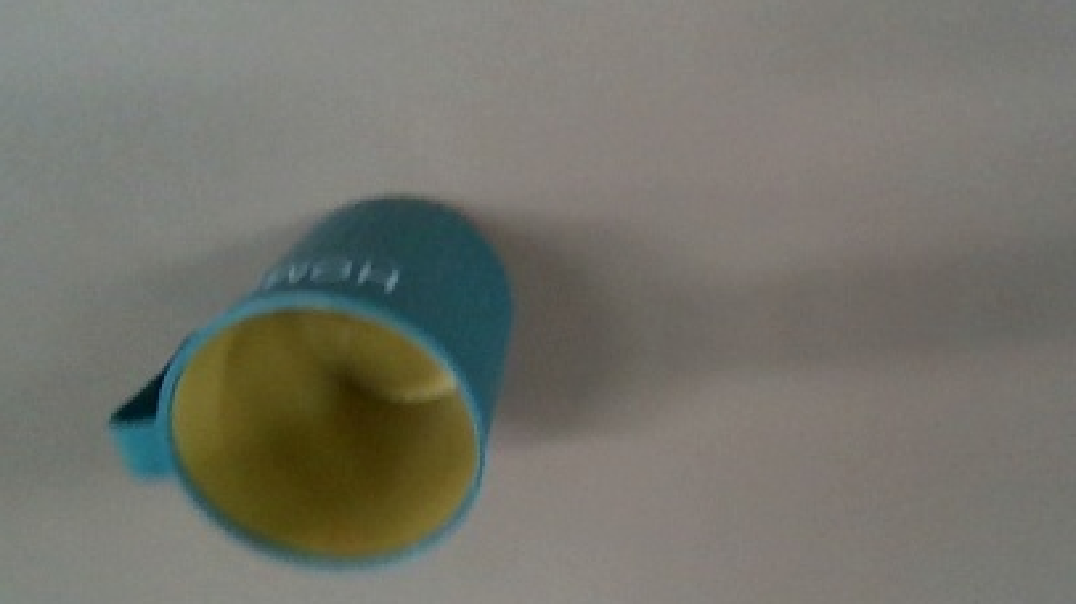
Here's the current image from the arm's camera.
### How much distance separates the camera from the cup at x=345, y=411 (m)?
I'd estimate 0.349 metres.

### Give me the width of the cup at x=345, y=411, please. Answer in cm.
Roughly 7.9 centimetres.

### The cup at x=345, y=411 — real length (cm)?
Approximately 11.5 centimetres.

